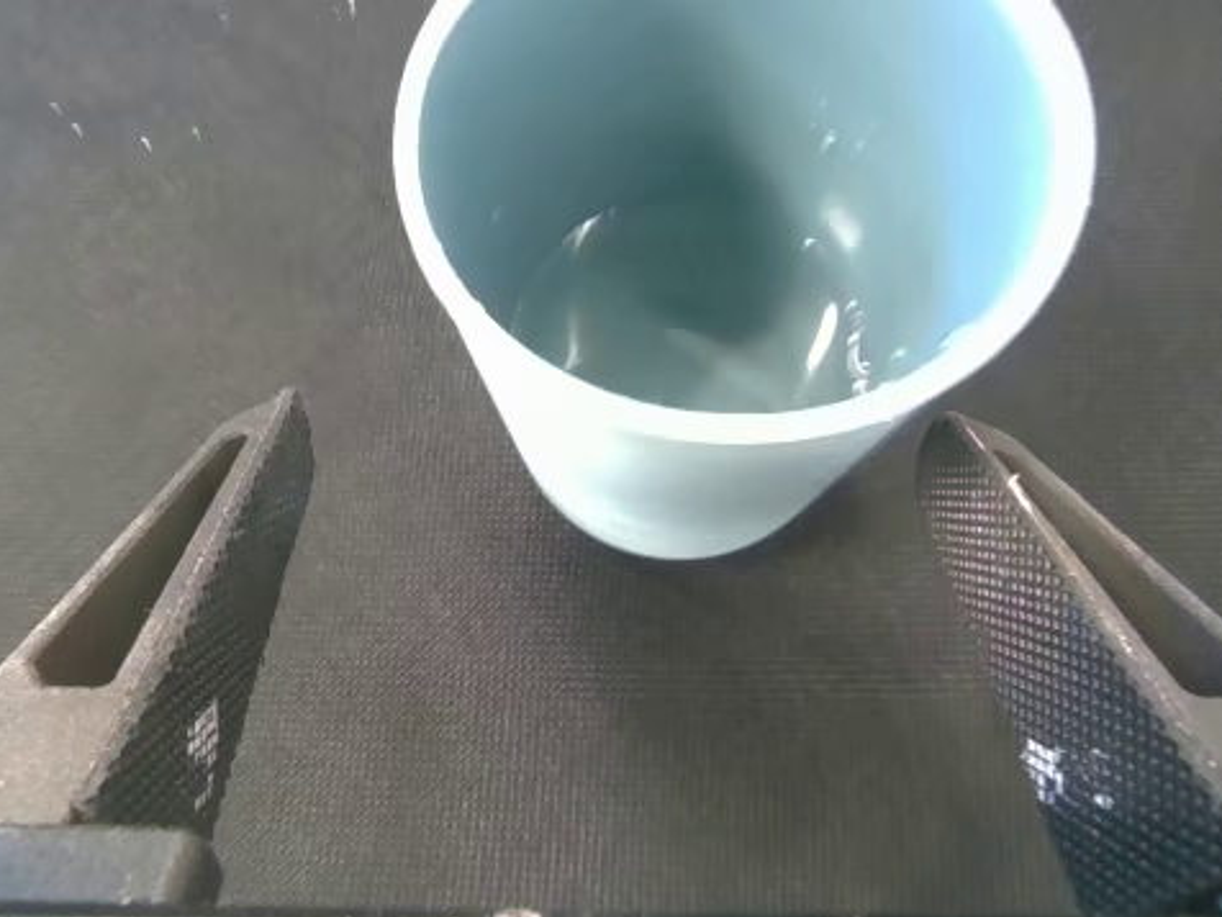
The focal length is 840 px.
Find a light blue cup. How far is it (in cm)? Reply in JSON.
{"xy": [902, 106], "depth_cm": 10.8}
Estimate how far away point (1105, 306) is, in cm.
18.5
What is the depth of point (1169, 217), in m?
0.189
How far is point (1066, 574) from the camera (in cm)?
9.5
